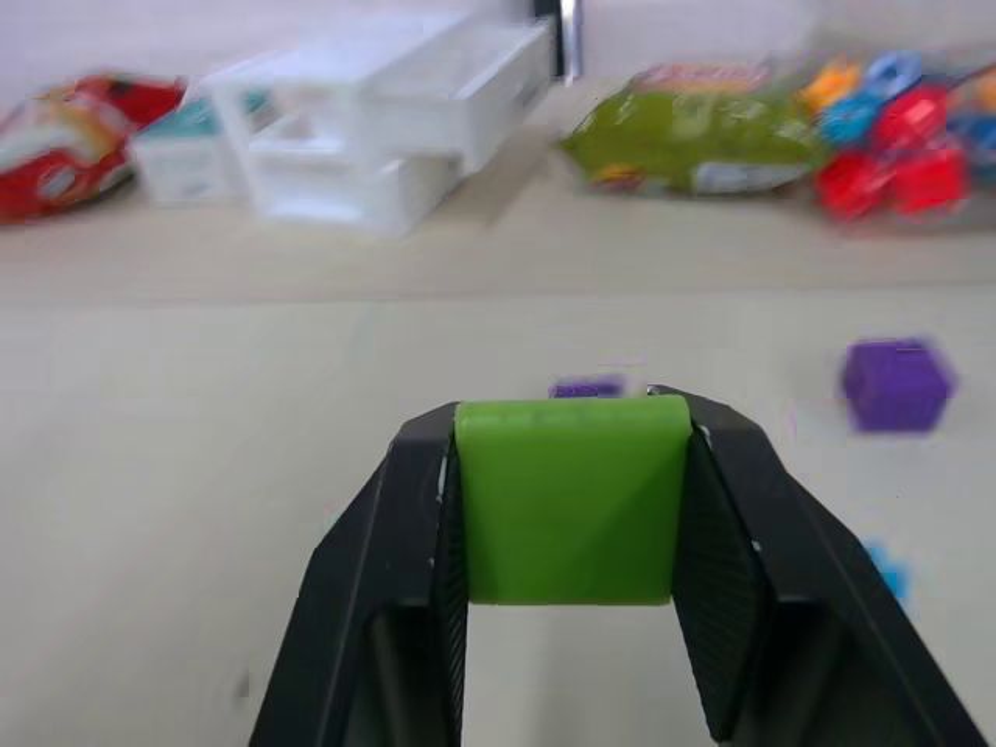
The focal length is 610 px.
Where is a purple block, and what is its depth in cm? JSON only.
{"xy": [897, 382], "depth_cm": 23.2}
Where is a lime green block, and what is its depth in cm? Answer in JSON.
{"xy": [571, 481], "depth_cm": 7.9}
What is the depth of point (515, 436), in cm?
7.6
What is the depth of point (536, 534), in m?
0.08
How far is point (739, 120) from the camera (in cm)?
37.5
